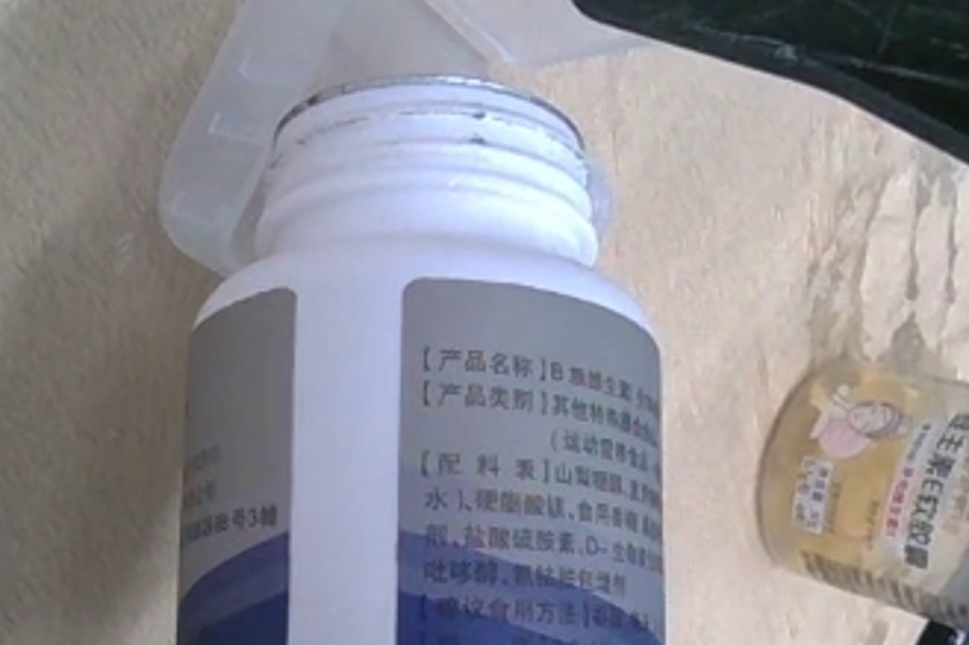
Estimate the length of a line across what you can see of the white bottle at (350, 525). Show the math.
Actual span ≈ 4.6 cm
Edges: (184, 525), (658, 525)
Apparent span = 658 − 184 = 474 px
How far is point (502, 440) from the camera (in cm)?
11.5
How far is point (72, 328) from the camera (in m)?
0.154
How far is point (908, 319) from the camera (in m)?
0.309
